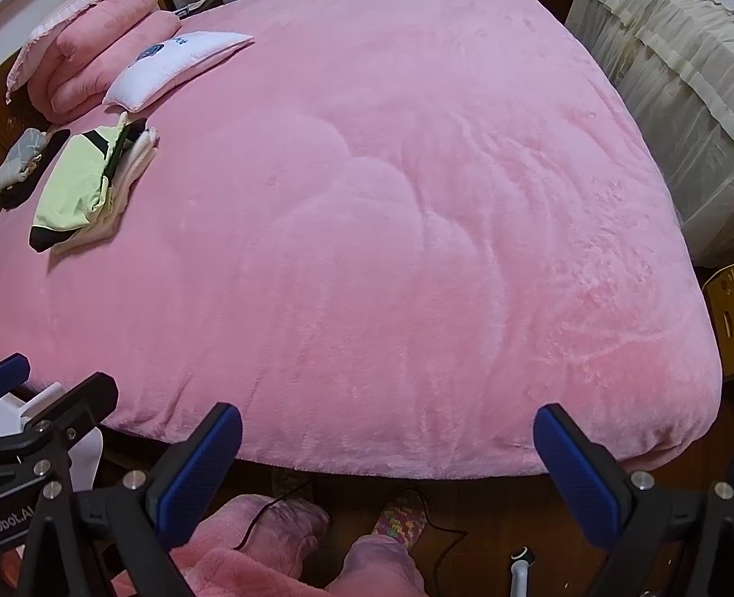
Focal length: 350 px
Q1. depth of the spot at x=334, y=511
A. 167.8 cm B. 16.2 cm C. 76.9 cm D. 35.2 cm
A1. C

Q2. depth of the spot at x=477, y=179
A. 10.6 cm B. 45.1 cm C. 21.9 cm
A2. B

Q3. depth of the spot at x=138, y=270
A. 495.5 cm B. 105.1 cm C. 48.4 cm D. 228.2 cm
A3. C

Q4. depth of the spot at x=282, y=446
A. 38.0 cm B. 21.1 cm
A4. A

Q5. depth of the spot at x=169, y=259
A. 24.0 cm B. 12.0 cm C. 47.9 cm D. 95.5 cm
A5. C

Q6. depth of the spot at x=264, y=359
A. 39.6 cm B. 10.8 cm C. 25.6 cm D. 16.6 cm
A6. A

